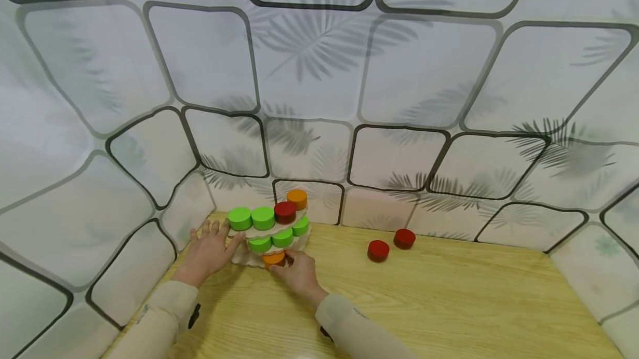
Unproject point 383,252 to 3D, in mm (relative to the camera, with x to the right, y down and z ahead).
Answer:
(166, 211, 654)

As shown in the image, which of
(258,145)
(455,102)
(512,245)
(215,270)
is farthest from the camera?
(512,245)

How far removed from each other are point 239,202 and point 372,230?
0.402 meters

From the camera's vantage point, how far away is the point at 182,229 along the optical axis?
0.641 meters

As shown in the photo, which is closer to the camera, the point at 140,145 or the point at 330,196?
the point at 140,145

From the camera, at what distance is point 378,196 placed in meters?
0.648

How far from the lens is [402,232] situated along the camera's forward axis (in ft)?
2.267

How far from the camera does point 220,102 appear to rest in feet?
1.653

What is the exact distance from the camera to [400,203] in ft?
2.156

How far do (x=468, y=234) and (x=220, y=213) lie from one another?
2.423 feet

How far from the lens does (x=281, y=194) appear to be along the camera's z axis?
68.8 cm

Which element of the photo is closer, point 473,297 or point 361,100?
point 361,100

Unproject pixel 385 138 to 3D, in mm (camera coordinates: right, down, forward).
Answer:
(139, -95, 522)

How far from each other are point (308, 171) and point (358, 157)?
0.434 ft

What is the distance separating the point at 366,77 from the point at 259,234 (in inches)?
16.96

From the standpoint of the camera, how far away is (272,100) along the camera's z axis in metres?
0.491

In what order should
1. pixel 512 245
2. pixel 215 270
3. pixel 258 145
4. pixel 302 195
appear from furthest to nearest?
pixel 512 245 > pixel 302 195 > pixel 258 145 > pixel 215 270

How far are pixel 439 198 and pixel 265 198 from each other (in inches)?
18.09

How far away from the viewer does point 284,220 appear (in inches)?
23.82

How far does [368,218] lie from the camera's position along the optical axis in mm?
717

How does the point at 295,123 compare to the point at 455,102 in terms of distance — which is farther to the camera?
the point at 295,123

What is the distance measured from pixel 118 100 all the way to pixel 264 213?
36.2 centimetres

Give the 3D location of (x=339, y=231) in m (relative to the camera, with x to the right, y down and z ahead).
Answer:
(0.058, 0.170, 0.736)
